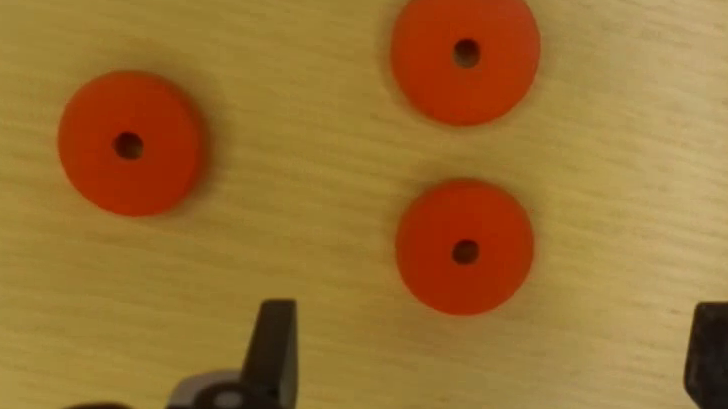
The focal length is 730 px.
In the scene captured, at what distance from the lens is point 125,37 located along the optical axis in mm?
190

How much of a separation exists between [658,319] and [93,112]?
0.165 m

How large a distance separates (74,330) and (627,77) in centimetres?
16.7

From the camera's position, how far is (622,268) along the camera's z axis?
0.208 m

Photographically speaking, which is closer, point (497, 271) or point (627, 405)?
point (497, 271)

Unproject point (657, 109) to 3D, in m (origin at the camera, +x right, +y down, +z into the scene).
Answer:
(0.079, -0.026, 0.199)

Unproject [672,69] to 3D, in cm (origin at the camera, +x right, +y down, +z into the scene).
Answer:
(8.2, -3.6, 19.7)

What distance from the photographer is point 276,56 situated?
7.57 inches

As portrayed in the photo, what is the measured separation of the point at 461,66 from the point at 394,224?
46mm

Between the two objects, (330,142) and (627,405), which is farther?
(627,405)

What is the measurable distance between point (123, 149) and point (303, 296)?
0.206ft

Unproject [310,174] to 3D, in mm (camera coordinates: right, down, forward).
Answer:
(-15, -8, 199)

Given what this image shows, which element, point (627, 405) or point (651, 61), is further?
point (627, 405)

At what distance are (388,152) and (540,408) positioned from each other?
8.9 cm

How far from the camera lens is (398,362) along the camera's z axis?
0.212 m

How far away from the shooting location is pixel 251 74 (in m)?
0.193

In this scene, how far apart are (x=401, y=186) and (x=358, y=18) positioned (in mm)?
46

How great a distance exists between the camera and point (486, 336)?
0.692 ft

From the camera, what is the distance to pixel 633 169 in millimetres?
202

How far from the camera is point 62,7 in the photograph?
0.188m

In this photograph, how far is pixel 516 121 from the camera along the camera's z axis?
19.8 centimetres
